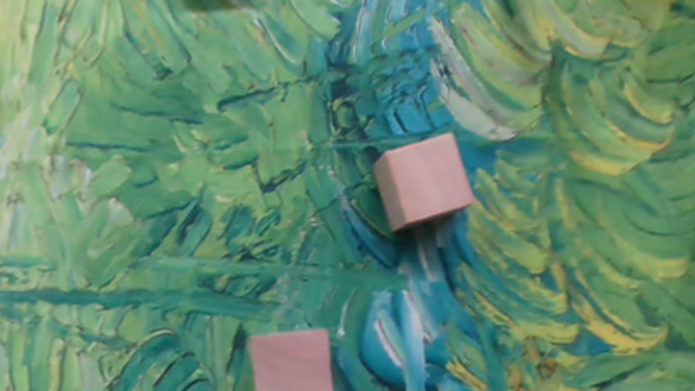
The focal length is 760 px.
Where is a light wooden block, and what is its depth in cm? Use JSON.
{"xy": [290, 354], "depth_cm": 29.6}
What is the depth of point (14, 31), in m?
0.321
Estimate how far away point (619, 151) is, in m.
0.342
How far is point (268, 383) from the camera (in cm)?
29.5
